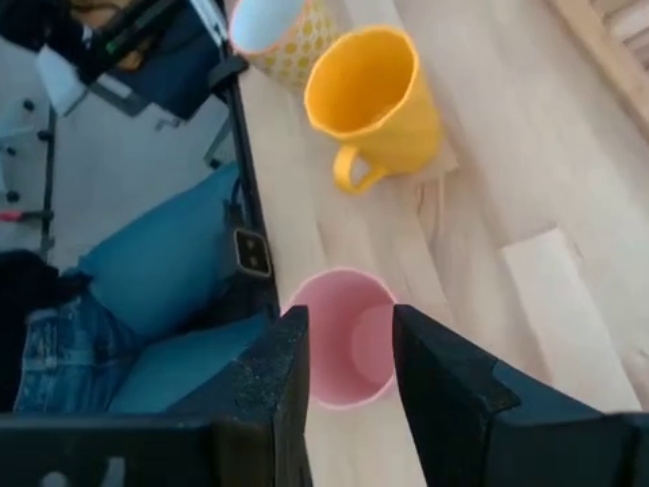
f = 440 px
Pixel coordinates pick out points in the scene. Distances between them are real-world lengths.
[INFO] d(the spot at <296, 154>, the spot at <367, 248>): 0.133 metres
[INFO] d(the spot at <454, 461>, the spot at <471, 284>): 0.276 metres
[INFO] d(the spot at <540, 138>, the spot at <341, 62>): 0.163 metres
